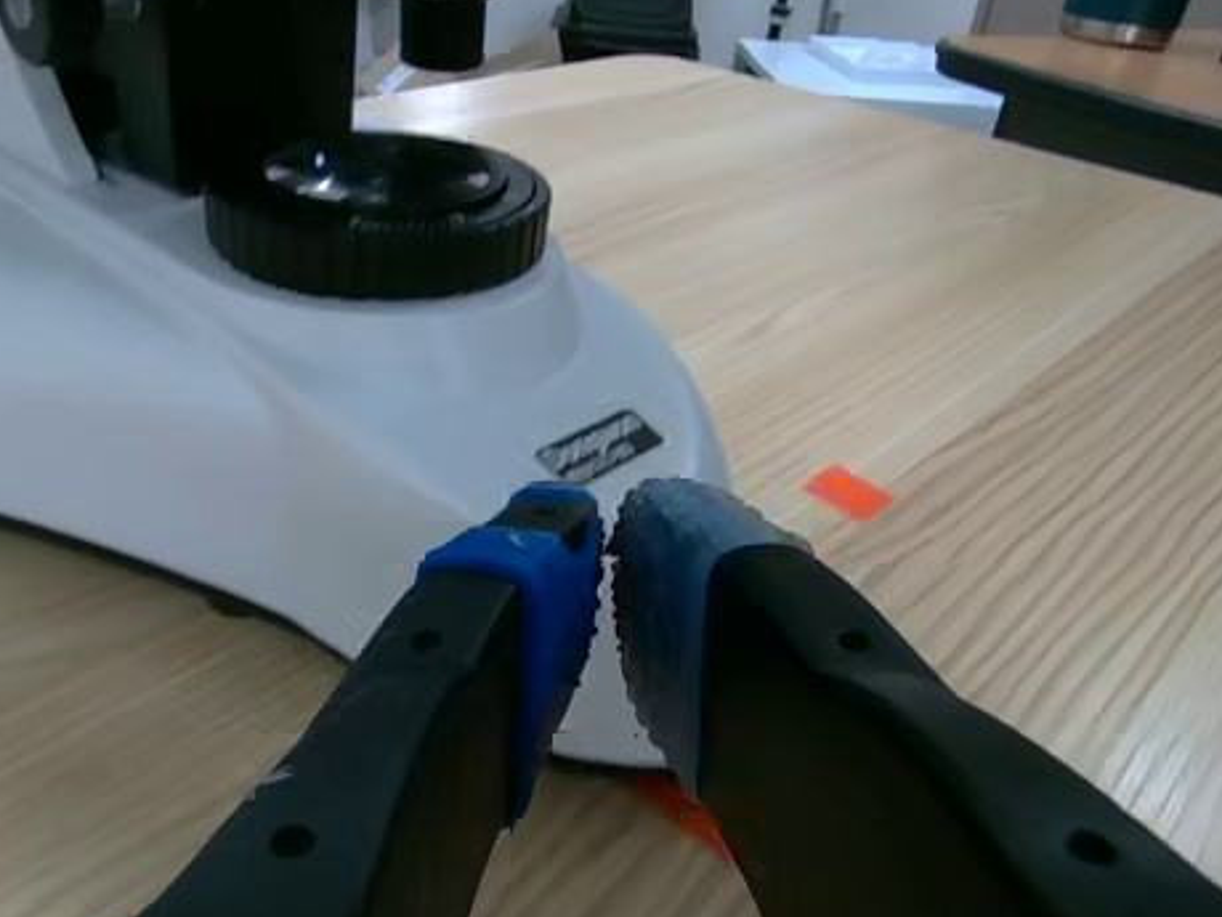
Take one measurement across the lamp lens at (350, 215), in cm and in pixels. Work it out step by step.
Physical span ≈ 6.1 cm
Endpoints: (205, 215), (548, 215)
Span in the image = 548 - 205 = 343 px
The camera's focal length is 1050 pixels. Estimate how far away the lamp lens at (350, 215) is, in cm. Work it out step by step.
Distance from the camera = focal length * physical span / span in the image = 1050 * 6.1 / 343 = 18.7 cm
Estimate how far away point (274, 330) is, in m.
0.175
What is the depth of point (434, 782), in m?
0.101
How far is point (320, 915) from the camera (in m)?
0.080
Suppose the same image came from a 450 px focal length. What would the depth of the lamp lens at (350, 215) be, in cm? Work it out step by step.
Distance from the camera = focal length * physical span / span in the image = 450 * 6.1 / 343 = 8.0 cm
